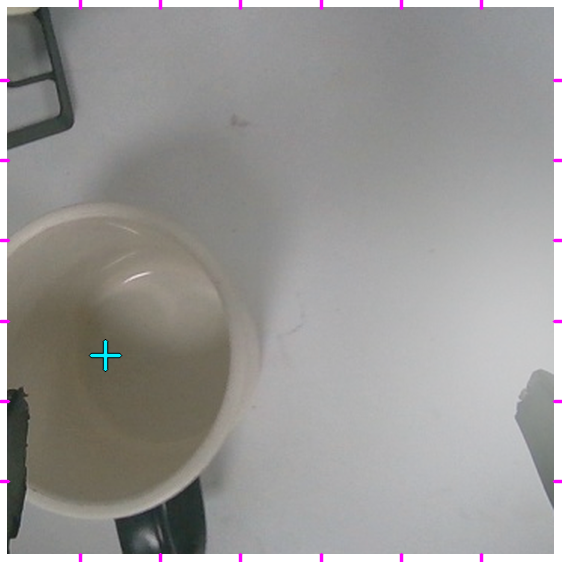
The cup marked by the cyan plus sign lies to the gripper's left.
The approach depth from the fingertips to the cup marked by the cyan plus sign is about 13 cm.
